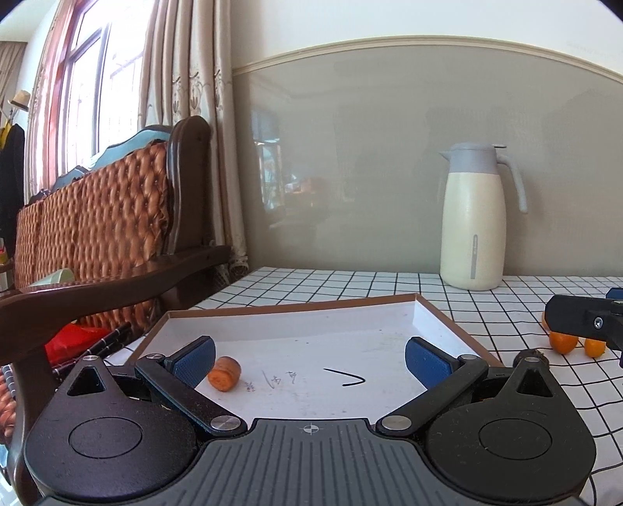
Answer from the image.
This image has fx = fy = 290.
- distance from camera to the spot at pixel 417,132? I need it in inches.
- The camera is 21.8 inches from the spot at pixel 417,132.
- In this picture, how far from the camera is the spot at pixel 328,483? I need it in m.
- Depth: 0.043 metres.
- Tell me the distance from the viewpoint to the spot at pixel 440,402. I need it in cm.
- The spot at pixel 440,402 sits about 6.7 centimetres away.
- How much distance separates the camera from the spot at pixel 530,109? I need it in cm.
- It's roughly 44.1 centimetres from the lens.
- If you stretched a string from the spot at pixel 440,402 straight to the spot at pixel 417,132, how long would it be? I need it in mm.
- Close to 621 millimetres.
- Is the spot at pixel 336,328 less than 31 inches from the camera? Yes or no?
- yes
